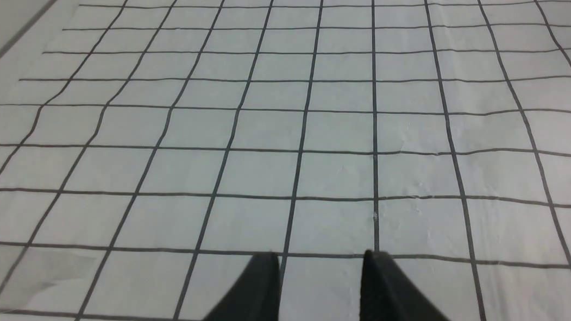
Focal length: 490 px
**Question:** So how far away from us is the spot at [495, 156] in this picture?
A. 21.9 centimetres
B. 31.8 centimetres
**Answer:** B. 31.8 centimetres

**Question:** Which is further off, the spot at [183, 92] or the spot at [400, 237]?
A. the spot at [183, 92]
B. the spot at [400, 237]
**Answer:** A. the spot at [183, 92]

**Question:** Is the spot at [474, 231] at less than 20 centimetres from the camera?
A. Yes
B. No
**Answer:** B. No

**Question:** Need to know the nearer one: the spot at [430, 27] or the spot at [550, 229].
A. the spot at [430, 27]
B. the spot at [550, 229]
**Answer:** B. the spot at [550, 229]

**Question:** What's the distance from my viewpoint to the spot at [390, 4]?
A. 47.6 centimetres
B. 31.5 centimetres
**Answer:** A. 47.6 centimetres

**Question:** Measure the straight-line distance from the spot at [400, 237] to the spot at [474, 231].
A. 1.0 centimetres
B. 2.0 centimetres
C. 4.2 centimetres
D. 0.5 centimetres
**Answer:** C. 4.2 centimetres

**Question:** Now find how far the spot at [183, 92] is from the spot at [390, 4].
A. 33.1 centimetres
B. 15.0 centimetres
C. 22.3 centimetres
D. 49.2 centimetres
**Answer:** C. 22.3 centimetres

